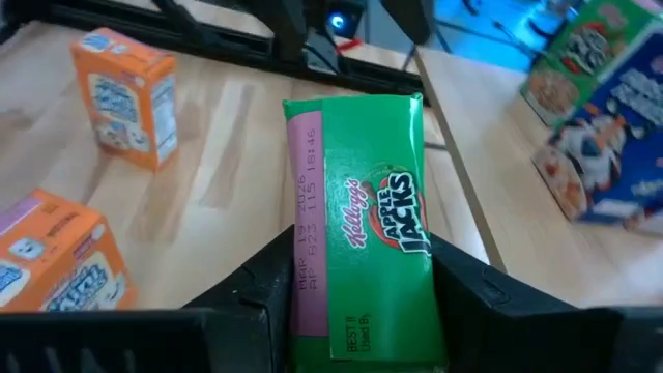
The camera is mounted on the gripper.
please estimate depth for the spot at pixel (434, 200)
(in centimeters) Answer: approx. 45.8cm
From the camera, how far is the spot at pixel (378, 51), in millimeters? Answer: approx. 702mm
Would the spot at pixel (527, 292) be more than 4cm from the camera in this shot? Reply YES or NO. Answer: YES
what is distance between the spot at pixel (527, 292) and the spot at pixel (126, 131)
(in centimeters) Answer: approx. 37.2cm
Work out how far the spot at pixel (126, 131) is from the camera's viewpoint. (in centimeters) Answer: approx. 33.6cm
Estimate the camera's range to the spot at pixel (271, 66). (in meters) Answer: approx. 0.549m
